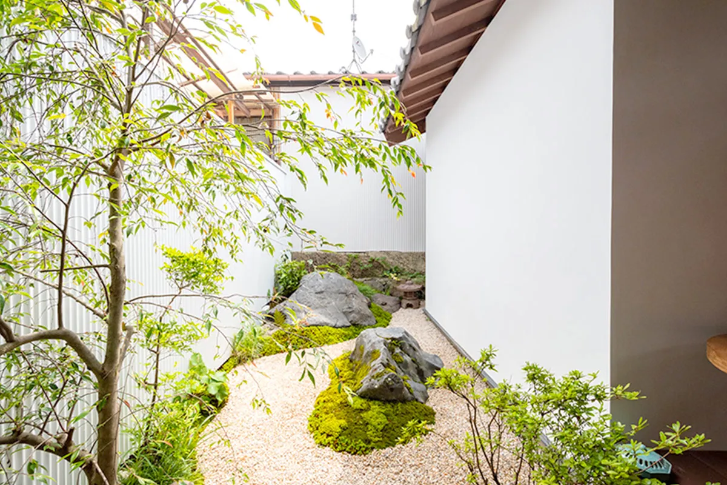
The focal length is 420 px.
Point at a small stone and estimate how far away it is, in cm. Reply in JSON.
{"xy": [393, 365], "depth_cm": 309.0}
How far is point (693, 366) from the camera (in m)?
2.021
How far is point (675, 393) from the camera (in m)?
2.027
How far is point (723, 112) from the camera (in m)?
1.968
